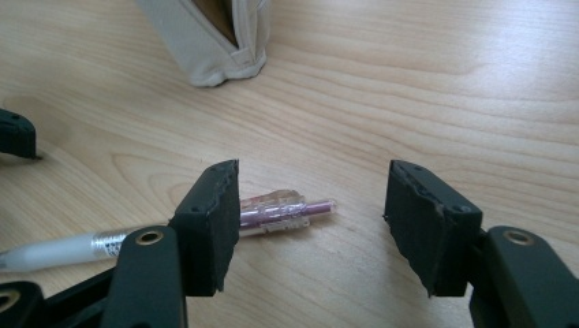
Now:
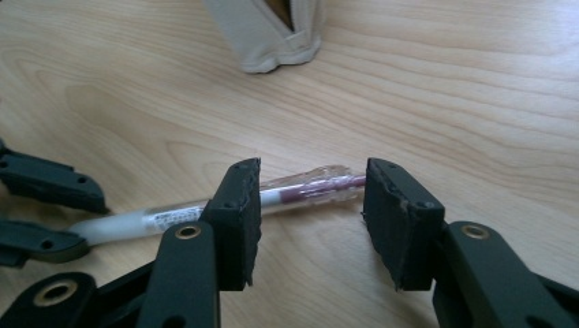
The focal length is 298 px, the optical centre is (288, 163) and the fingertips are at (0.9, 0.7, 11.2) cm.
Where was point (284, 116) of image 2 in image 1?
[230, 128]
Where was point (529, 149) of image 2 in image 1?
[442, 155]
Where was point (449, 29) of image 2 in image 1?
[380, 49]
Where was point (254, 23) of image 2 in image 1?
[199, 40]
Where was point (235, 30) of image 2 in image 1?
[181, 46]
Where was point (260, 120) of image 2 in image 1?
[206, 132]
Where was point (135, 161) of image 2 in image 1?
[79, 174]
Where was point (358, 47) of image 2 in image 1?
[301, 63]
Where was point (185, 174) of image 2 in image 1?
[129, 185]
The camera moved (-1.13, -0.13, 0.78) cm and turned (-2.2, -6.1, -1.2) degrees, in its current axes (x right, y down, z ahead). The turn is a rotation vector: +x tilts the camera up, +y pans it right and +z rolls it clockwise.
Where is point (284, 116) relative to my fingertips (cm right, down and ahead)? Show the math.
In image 1: (230, 128)
Lens distortion: small
Without the rotation = (230, 128) rotated by (2.2, 6.1, 1.2) degrees = (263, 116)
Parallax in x = 263 - 284 = -21 px
Pixels from centre = 263 - 288 = -25 px
Depth = (focal length * move right - pixels from centre * move ahead) / parallax = (298 * (-1.13) - (-25) * 0.78) / (-21) = (-336.74 - (-19.5)) / (-21) = -317.24 / (-21) = 15.1 cm
Right of the camera = (x - centre x) * depth / focal length = (284 - 288) * 15.1 / 298 = -0.2 cm
Down from the camera = (y - centre y) * depth / focal length = (116 - 163) * 15.1 / 298 = -2.4 cm
From the fingertips = (right, down, depth) - fingertips = (-0.2, -2.4, 15.1) - (0.9, 0.7, 11.2) = (-1.1, -3.1, 3.9) cm
Between the fingers? no
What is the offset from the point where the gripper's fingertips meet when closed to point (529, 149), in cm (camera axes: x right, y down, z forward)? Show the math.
In image 1: (442, 155)
Lens distortion: small
Without the rotation = (442, 155) rotated by (2.2, 6.1, 1.2) degrees = (485, 146)
Parallax in x = 485 - 529 = -44 px
Pixels from centre = 485 - 288 = 197 px
Depth = (focal length * move right - pixels from centre * move ahead) / parallax = (298 * (-1.13) - 197 * 0.78) / (-44) = (-336.74 - 153.66) / (-44) = -490.4 / (-44) = 11.1 cm
Right of the camera = (x - centre x) * depth / focal length = (529 - 288) * 11.1 / 298 = 9.0 cm
Down from the camera = (y - centre y) * depth / focal length = (149 - 163) * 11.1 / 298 = -0.5 cm
From the fingertips = (right, down, depth) - fingertips = (9.0, -0.5, 11.1) - (0.9, 0.7, 11.2) = (8.1, -1.2, -0.1) cm
Between the fingers? no
